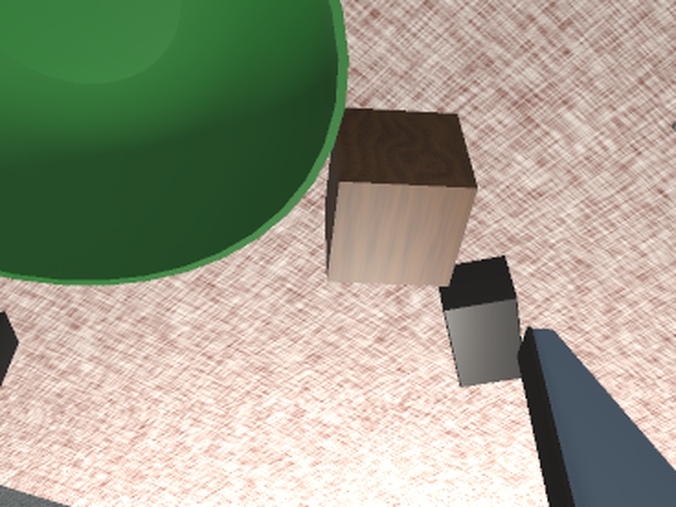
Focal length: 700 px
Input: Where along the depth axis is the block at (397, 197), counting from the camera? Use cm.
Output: 24.8
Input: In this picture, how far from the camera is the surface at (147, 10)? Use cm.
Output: 23.4
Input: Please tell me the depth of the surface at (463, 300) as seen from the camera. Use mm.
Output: 326
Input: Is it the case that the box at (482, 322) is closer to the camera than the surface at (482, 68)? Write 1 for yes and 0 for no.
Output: 0
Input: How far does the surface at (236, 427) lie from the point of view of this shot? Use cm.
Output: 44.9
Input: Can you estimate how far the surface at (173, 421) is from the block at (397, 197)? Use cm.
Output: 26.0
